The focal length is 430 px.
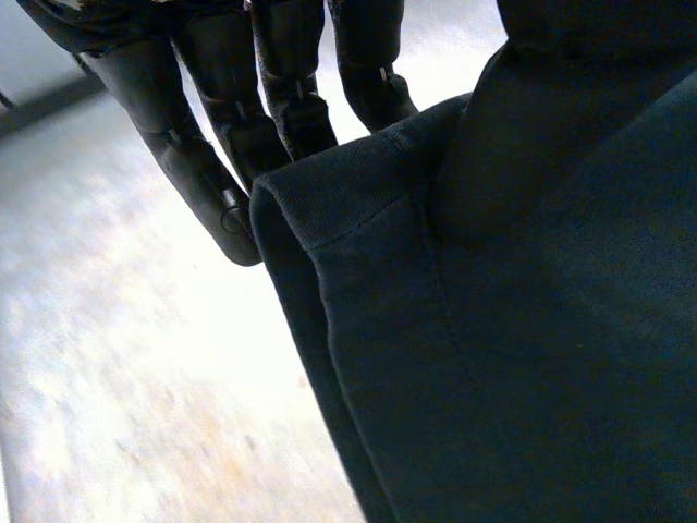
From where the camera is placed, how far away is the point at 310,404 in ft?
1.923

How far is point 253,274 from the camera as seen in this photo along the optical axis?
0.705m

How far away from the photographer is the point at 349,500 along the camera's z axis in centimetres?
51.9
